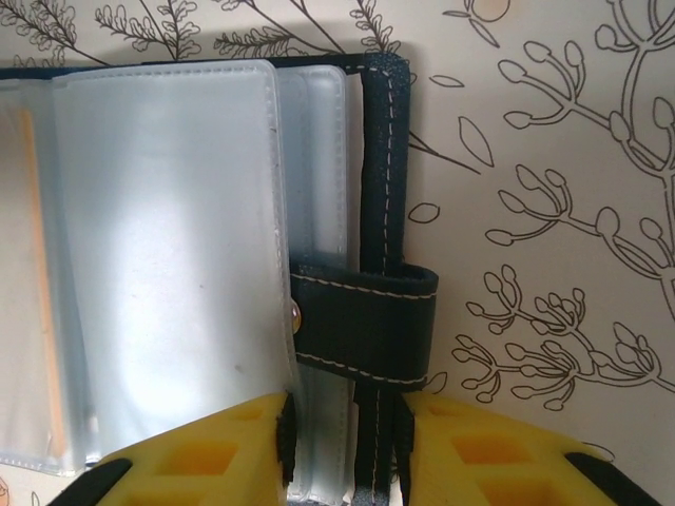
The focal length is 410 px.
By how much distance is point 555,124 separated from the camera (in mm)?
78

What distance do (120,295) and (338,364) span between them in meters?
0.050

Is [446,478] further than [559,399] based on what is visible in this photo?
No

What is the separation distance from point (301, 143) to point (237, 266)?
0.026 meters

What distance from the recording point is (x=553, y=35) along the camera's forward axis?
0.076 m

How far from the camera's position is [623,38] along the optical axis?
0.073 meters

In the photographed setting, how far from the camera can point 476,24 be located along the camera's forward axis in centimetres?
7.8

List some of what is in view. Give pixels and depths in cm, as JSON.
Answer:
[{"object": "worktop", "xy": [548, 158], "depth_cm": 7.9}]

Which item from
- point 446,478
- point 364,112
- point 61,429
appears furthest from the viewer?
point 61,429

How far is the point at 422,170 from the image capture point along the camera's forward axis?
0.277ft

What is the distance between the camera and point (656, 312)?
79 millimetres

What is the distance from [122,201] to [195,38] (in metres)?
0.040

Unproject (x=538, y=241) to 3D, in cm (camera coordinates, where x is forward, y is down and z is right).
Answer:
(8.2, -0.2, 3.9)

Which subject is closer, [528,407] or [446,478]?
[446,478]

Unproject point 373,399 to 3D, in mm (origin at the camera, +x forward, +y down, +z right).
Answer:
(89, 32, 7)

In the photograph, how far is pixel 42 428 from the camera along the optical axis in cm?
10.3

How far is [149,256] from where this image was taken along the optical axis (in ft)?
0.279

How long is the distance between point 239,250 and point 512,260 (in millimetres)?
54
